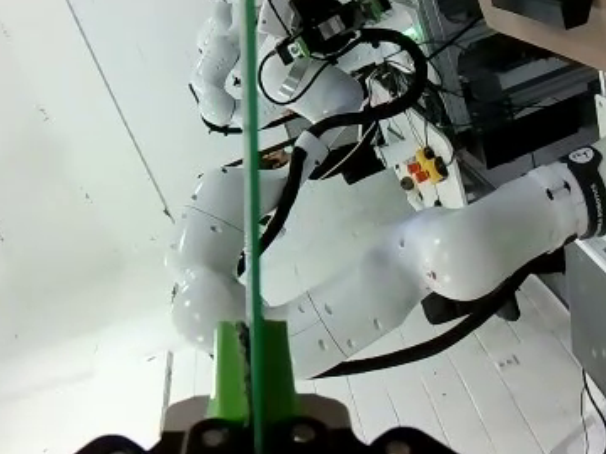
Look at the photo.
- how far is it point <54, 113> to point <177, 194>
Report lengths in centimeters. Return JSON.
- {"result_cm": 130}
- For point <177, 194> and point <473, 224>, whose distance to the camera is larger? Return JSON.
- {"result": "point <177, 194>"}
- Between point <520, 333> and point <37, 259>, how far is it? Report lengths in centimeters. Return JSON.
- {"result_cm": 421}
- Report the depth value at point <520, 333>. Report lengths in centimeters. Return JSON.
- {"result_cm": 323}
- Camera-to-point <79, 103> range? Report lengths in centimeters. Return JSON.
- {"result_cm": 468}
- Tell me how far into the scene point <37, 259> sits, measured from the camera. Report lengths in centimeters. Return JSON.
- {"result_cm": 526}
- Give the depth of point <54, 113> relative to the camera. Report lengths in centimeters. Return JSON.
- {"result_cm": 467}
